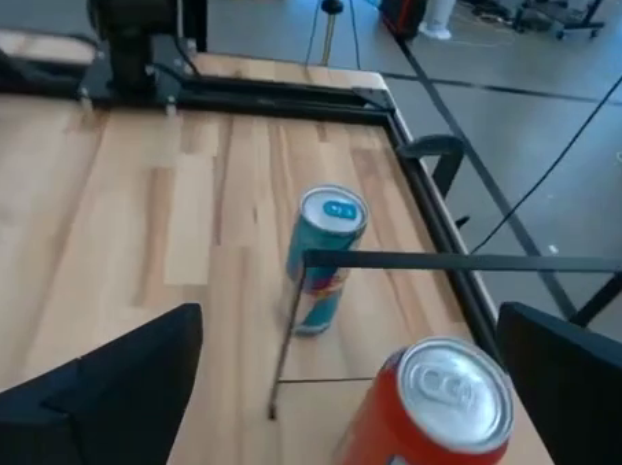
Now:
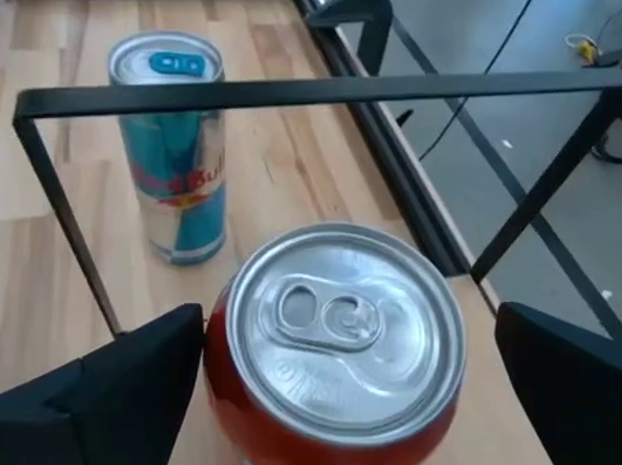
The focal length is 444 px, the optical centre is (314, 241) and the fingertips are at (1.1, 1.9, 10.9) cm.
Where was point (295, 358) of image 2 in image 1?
[429, 405]
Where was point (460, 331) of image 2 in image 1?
[512, 404]
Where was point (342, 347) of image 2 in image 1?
[453, 404]
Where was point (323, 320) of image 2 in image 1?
[444, 389]
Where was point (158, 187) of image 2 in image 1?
[308, 283]
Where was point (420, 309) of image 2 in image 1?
[491, 390]
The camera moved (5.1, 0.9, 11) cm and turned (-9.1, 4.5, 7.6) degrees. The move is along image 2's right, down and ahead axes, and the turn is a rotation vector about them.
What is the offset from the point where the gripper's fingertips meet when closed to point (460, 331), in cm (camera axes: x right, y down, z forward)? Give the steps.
In image 1: (512, 404)
Lens distortion: too large to triangulate
Depth ~ 10.4 cm
Right of the camera = (x - centre x) * depth / focal length = (460 - 314) * 10.4 / 444 = 3.4 cm
Down from the camera = (y - centre y) * depth / focal length = (331 - 241) * 10.4 / 444 = 2.1 cm
From the fingertips = (right, down, depth) - fingertips = (3.4, 2.1, 10.4) - (1.1, 1.9, 10.9) = (2.3, 0.2, -0.5) cm
Between the fingers? maybe
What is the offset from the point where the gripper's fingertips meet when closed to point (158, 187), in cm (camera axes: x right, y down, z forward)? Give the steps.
In image 1: (308, 283)
Lens distortion: small
Without the rotation = (308, 283) rotated by (9.1, -4.5, -7.6) degrees = (274, 215)
Parallax in x = 274 - 158 = 116 px
Pixels from centre = 274 - 314 = -40 px
Depth = (focal length * move right - pixels from centre * move ahead) / parallax = (444 * 5.1 - (-40) * 11) / 116 = (2264.4 - (-440)) / 116 = 2704.4 / 116 = 23.3 cm
Right of the camera = (x - centre x) * depth / focal length = (158 - 314) * 23.3 / 444 = -8.2 cm
Down from the camera = (y - centre y) * depth / focal length = (187 - 241) * 23.3 / 444 = -2.8 cm
From the fingertips = (right, down, depth) - fingertips = (-8.2, -2.8, 23.3) - (1.1, 1.9, 10.9) = (-9.3, -4.7, 12.4) cm
Between the fingers? no
